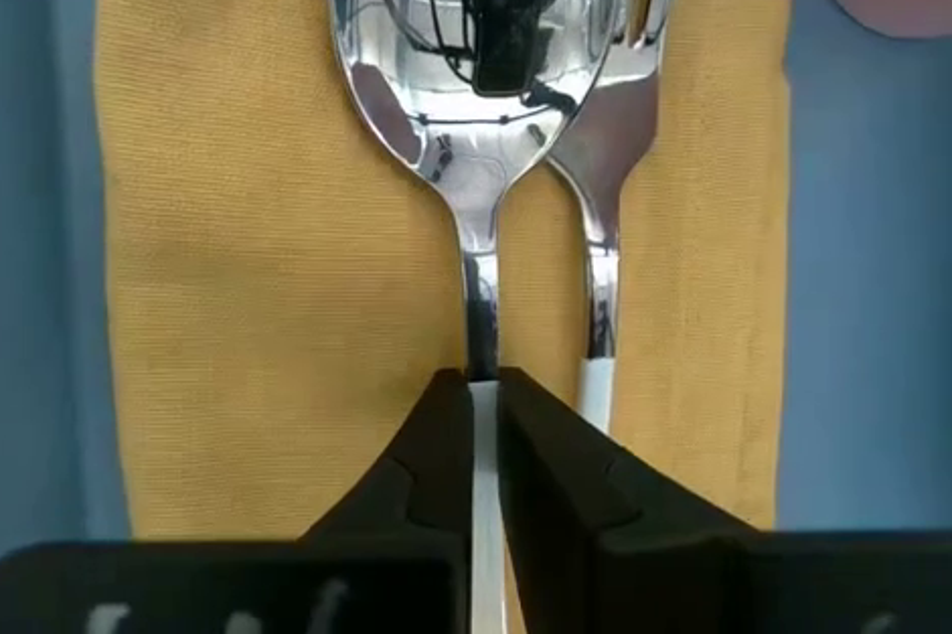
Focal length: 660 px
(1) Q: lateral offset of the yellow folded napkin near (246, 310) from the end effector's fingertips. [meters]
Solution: 0.035 m left
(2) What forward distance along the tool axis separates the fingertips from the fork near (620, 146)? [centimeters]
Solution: 1.1 cm
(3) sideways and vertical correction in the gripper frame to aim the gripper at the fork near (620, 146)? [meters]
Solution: 0.024 m right and 0.039 m up
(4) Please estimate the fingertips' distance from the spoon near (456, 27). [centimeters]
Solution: 5.7 cm
